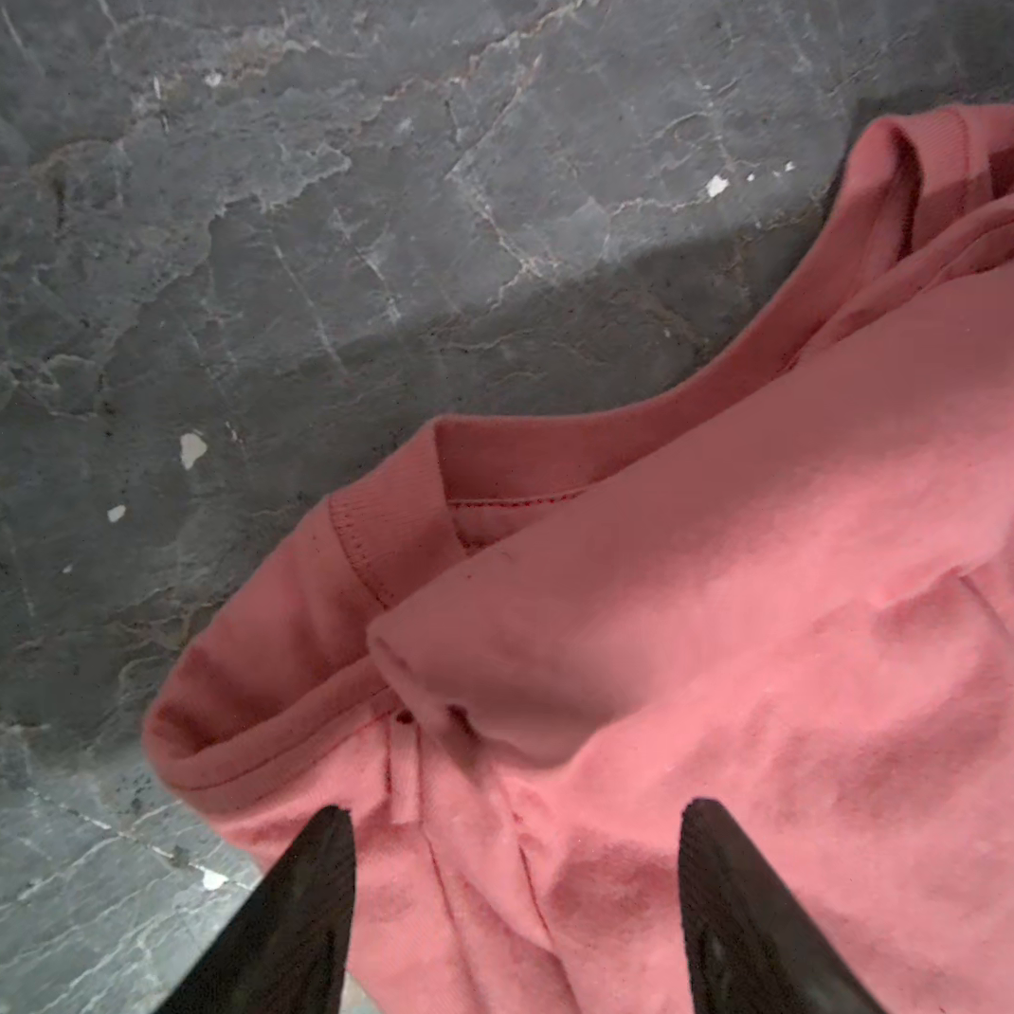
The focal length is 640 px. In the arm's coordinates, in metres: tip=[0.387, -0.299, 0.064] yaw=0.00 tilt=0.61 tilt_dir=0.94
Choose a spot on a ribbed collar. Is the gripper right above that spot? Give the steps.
Ribbed collar: pixel (389, 526)
Where the gripper would land: (469, 793)
Offset right in the picture ≈ -0.012 m
Offset up in the picture ≈ 0.045 m
Picture right, in the arm's axes = (cos(yaw), sin(yaw)) = (cos(0.00), sin(0.00)) = (1.000, 0.000)
Picture up, in the arm's axes = (-sin(yaw), cos(yaw)) = (0.000, 1.000)
Move = offset right * picture right + offset up * picture up = -0.012 * (1.000, 0.000) + 0.045 * (0.000, 1.000) = (-0.012, 0.045) m
Goal = tip + move = (0.387, -0.299) + (-0.012, 0.045) = (0.375, -0.254) m
Distance to move = sqrt((-0.012)^2 + 0.045^2) = 0.047 m
Lined up (within 0.02 m)? 0.047 >= 0.02, so no
